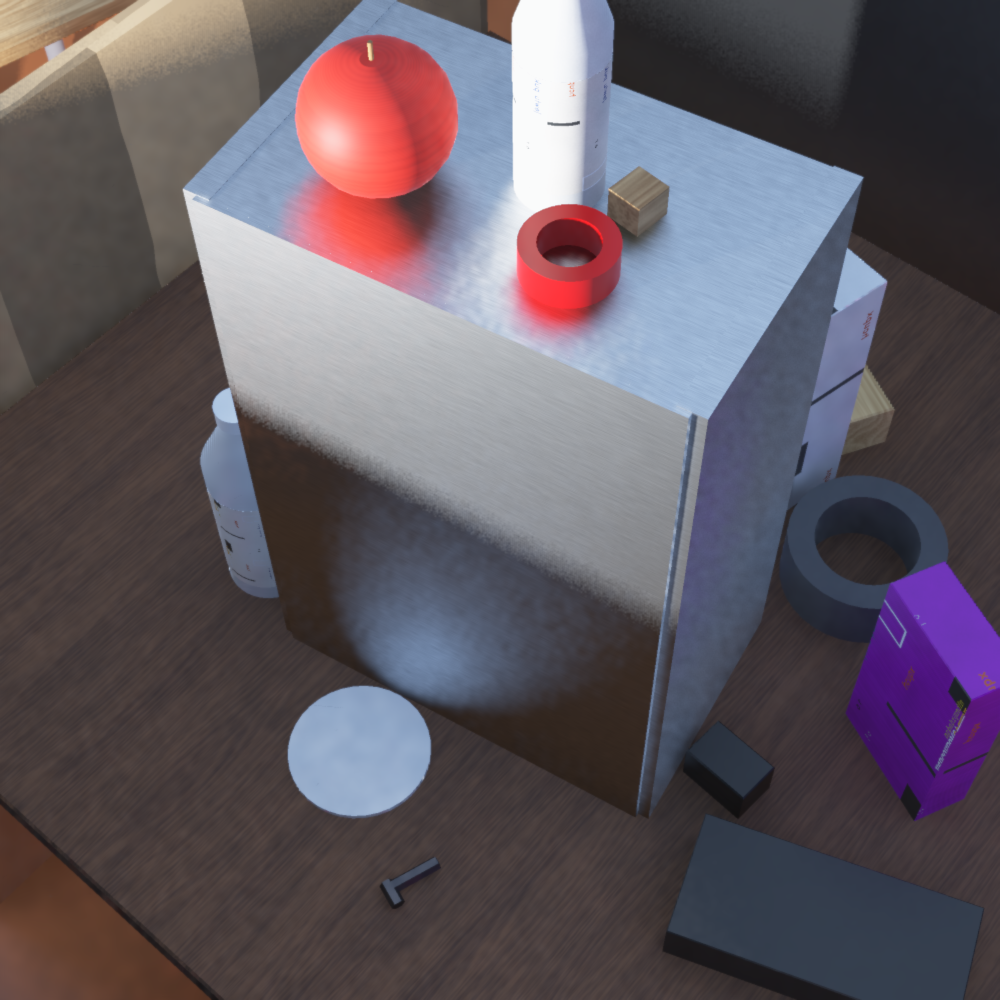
Input: Along the viewing direction, how far away is the box at (817, 922)?
Output: approximately 41.2 in
Input: Along the viewing direction, how far away is the coaster at (359, 752)?
Output: approximately 45.4 in
Input: Along the viewing direction, how far away is the block at (638, 201)?
Output: approximately 32.0 in
Input: Along the viewing direction, how far away is the spot at pixel (875, 421)?
Output: approximately 50.1 in
